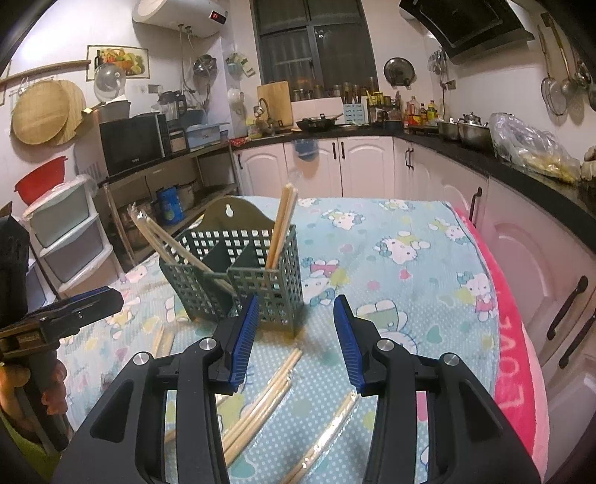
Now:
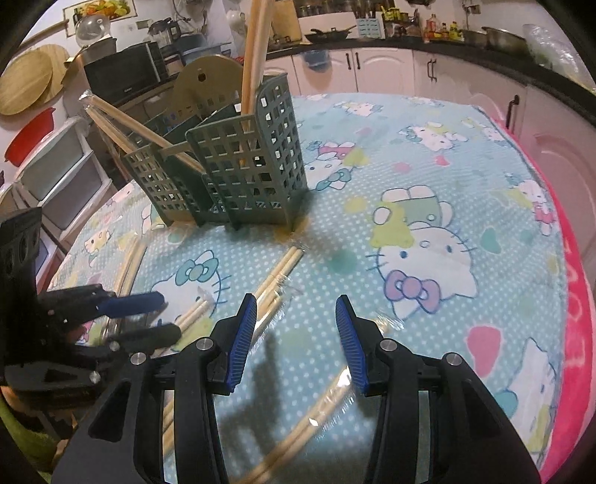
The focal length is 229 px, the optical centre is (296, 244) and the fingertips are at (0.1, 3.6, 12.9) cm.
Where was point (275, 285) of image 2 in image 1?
[286, 373]
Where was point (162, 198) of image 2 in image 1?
[192, 301]
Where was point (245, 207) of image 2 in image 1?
[261, 319]
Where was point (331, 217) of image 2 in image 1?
[321, 328]
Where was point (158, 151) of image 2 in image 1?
[200, 274]
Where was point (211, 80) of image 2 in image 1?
[237, 217]
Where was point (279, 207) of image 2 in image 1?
[287, 322]
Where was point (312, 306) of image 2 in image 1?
[311, 385]
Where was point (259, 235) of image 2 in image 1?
[271, 338]
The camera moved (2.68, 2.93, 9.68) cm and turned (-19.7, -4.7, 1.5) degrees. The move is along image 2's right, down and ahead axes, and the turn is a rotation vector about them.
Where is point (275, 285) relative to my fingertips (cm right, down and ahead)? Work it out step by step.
Match in image 1: (286, 373)
Lens distortion: significant, but it mostly cancels in the depth
Corrected for the turn = (286, 373) rotated by (19.7, 4.7, -1.5) degrees = (307, 283)
Shift in x = 307 - 275 = 32 px
Pixels from centre = 307 - 296 = 11 px
Depth = (focal length × move right - pixels from centre × move ahead) / shift = (229 × 2.68 - 11 × 9.68) / 32 = (613.72 - 106.48) / 32 = 507.24 / 32 = 15.9 cm
Right of the camera = (x - centre x) × depth / focal length = (275 - 296) × 15.9 / 229 = -1.5 cm
Down from the camera = (y - centre y) × depth / focal length = (285 - 244) × 15.9 / 229 = 2.8 cm
Offset = (right, down, depth) - fingertips = (-1.5, 2.8, 15.9) - (0.1, 3.6, 12.9) = (-1.6, -0.8, 3.0) cm
Between the fingers? no
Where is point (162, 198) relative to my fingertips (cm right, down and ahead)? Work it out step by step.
Match in image 1: (192, 301)
Lens distortion: too large to triangulate
Estimated depth ≈ 22.0 cm
Right of the camera ≈ -14.8 cm
Down from the camera ≈ -5.2 cm
Offset = (right, down, depth) - fingertips = (-14.8, -5.2, 22.0) - (0.1, 3.6, 12.9) = (-14.9, -8.8, 9.1) cm
Between the fingers? no
